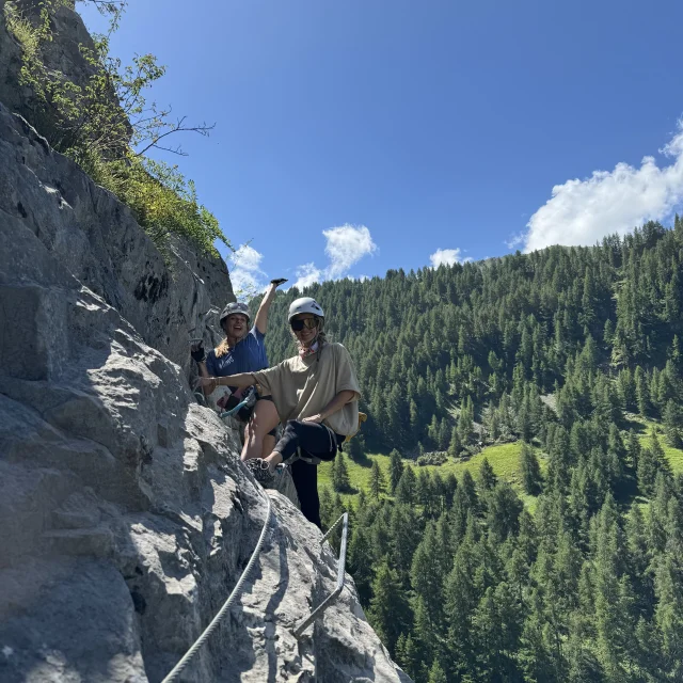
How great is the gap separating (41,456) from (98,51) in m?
10.4

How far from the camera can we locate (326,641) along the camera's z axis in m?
4.23

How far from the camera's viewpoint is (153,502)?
12.4ft

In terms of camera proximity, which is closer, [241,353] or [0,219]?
[0,219]

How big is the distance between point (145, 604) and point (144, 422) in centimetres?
147

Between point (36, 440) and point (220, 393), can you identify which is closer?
point (36, 440)

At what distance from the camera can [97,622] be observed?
268cm

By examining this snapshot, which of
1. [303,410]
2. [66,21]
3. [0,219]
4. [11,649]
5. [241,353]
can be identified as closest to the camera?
[11,649]

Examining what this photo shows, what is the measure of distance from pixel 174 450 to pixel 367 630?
2750 mm

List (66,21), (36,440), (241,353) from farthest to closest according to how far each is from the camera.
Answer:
(66,21)
(241,353)
(36,440)

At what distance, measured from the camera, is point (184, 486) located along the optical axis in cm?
430

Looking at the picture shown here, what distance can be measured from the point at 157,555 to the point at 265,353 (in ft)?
18.7

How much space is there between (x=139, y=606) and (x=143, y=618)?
0.07 metres

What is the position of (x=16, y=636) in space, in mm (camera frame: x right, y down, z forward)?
(-1509, 1371, 2373)

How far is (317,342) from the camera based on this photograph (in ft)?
21.9

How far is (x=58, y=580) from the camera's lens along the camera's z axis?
2.80 metres

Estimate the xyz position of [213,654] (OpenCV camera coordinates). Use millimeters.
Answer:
(-820, 2015, 3287)

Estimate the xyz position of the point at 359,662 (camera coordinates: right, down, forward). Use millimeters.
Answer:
(149, 2719, 4332)

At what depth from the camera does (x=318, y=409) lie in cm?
642

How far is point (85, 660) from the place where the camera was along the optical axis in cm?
246

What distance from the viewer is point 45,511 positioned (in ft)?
9.91

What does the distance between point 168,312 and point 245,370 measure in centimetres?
294

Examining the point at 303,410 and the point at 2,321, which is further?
the point at 303,410
